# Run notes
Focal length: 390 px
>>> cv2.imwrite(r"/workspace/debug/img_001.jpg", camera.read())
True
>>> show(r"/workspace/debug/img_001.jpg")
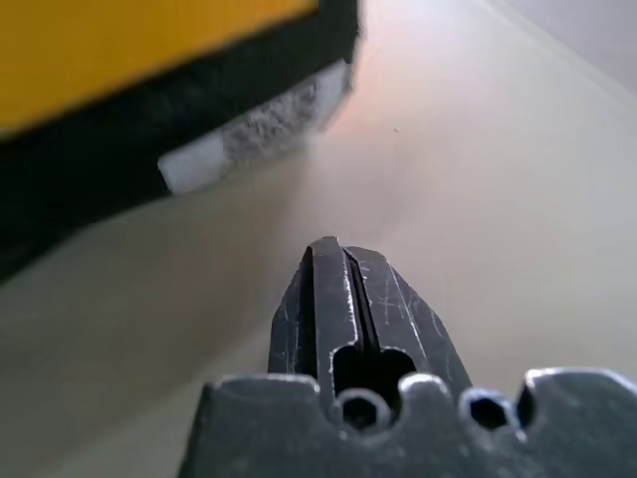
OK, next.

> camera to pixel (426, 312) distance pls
7.0 centimetres
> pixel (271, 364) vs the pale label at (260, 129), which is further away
the pale label at (260, 129)
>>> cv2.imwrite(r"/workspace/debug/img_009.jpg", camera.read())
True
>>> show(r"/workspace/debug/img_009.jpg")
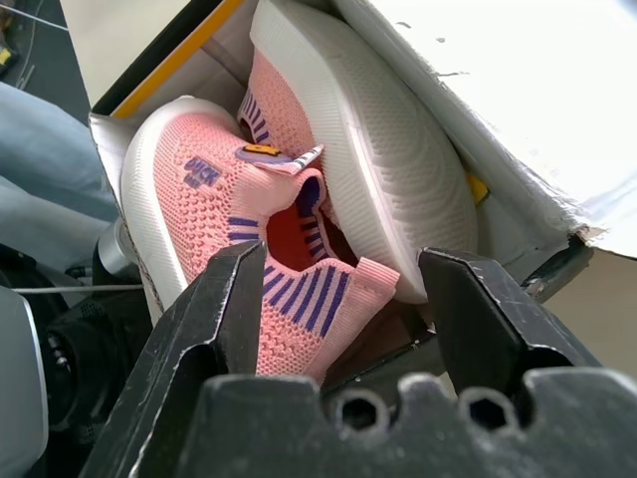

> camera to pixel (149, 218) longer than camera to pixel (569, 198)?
yes
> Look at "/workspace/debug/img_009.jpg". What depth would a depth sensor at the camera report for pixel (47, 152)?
80.4 centimetres
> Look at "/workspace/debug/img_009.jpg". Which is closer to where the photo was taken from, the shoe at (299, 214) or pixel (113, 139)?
the shoe at (299, 214)
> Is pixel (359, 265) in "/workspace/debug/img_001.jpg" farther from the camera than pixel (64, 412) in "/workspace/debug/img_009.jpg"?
no
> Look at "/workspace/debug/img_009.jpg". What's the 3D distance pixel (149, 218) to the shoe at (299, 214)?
5.7 centimetres
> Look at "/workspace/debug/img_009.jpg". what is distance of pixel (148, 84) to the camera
18.4 centimetres
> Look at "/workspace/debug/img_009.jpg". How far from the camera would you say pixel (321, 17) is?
17.0 centimetres
